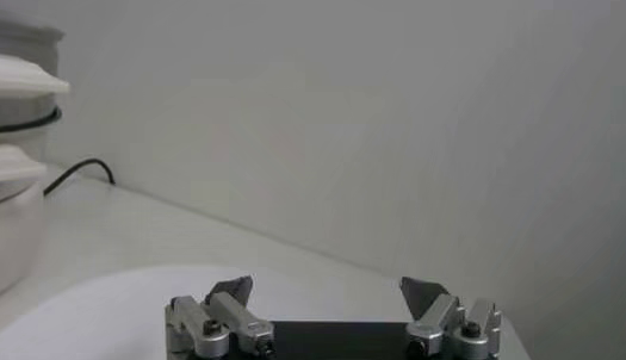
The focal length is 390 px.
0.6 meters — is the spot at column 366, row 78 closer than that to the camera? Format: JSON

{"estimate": true}

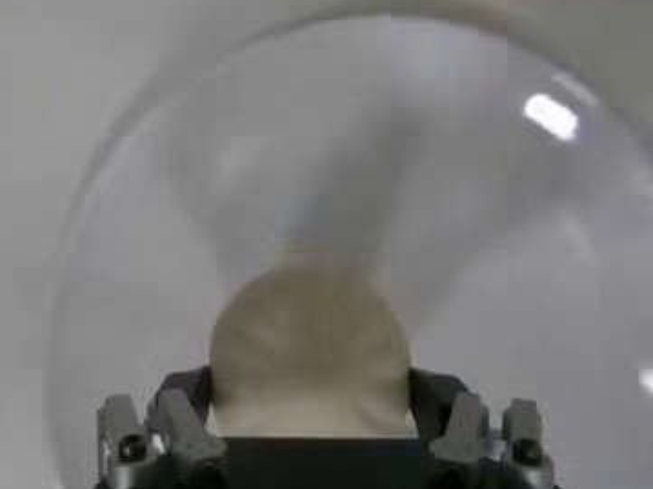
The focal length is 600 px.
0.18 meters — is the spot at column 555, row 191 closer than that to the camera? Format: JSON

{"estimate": false}

